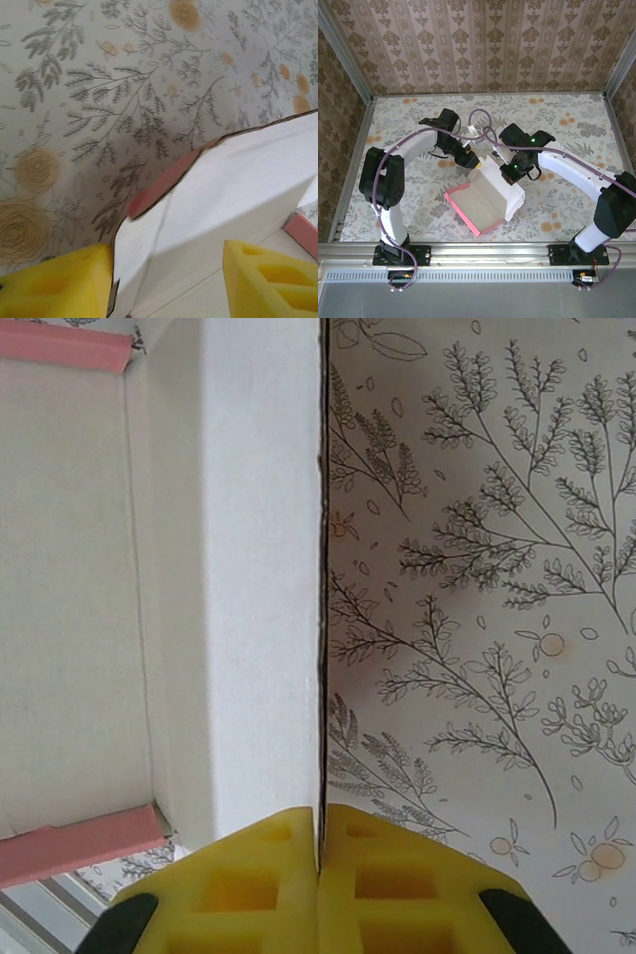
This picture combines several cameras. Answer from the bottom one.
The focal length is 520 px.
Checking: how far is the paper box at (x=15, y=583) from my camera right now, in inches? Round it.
8 inches
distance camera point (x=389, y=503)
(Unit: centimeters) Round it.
20 centimeters
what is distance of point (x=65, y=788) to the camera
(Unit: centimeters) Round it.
22 centimeters
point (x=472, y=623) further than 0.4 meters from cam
no
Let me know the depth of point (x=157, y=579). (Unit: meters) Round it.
0.21 meters
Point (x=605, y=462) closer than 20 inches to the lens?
yes
